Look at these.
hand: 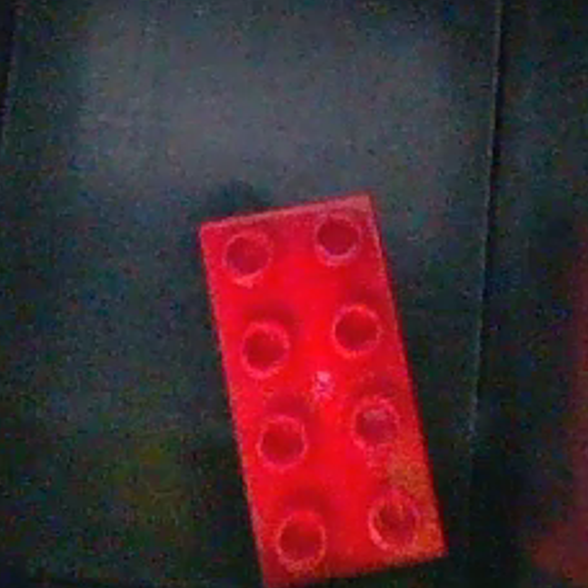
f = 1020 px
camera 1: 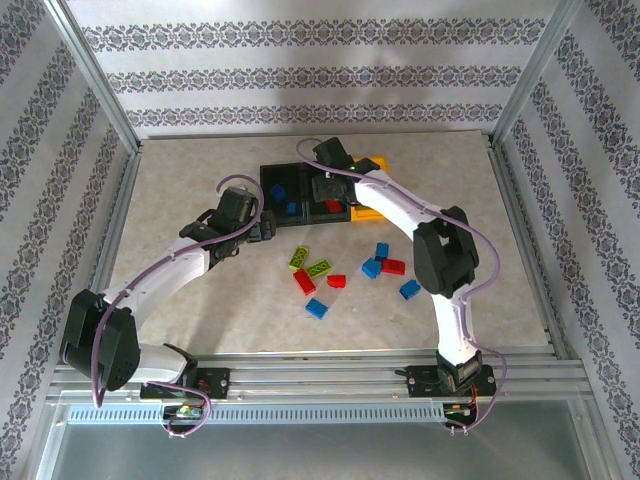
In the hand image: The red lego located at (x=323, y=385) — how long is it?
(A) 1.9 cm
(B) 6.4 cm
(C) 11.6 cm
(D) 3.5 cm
(B)

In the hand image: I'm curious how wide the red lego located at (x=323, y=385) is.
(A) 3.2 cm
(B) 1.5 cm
(A)

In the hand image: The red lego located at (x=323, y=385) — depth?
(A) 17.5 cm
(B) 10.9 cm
(A)

